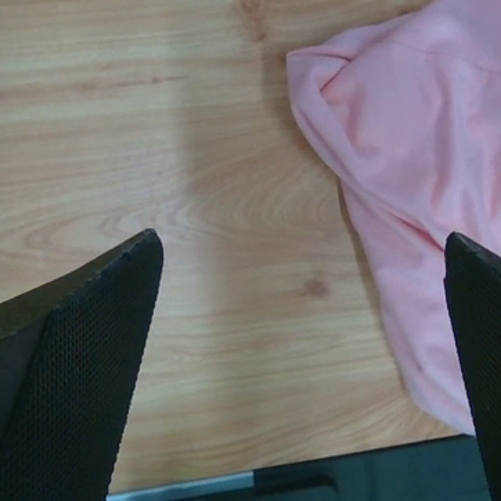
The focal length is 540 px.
(1) Robot self-check: advance 300 mm in gripper direction; still short of the pink cloth at x=464, y=115?
Solution: no
(2) I need to center on the pink cloth at x=464, y=115. Shift left or right?
Solution: right
